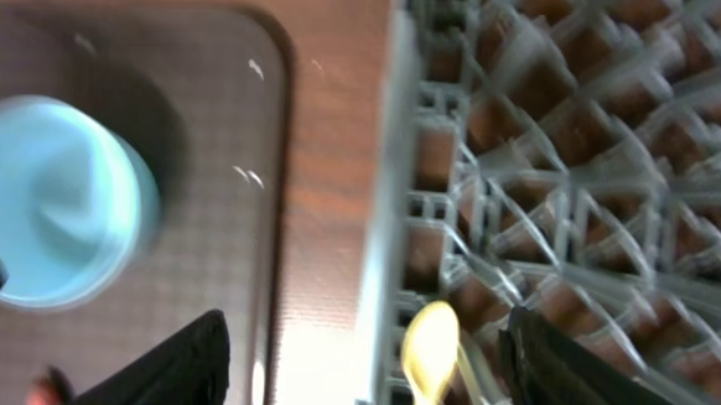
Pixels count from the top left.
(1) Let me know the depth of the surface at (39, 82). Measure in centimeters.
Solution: roughly 28.6 centimeters
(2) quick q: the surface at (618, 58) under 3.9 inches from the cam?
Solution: no
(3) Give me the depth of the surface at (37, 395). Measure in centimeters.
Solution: roughly 27.0 centimeters
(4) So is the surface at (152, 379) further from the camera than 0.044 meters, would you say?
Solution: yes
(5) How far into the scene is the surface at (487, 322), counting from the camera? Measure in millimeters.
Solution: roughly 249 millimeters
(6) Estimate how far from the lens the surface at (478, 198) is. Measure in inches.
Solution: roughly 9.5 inches
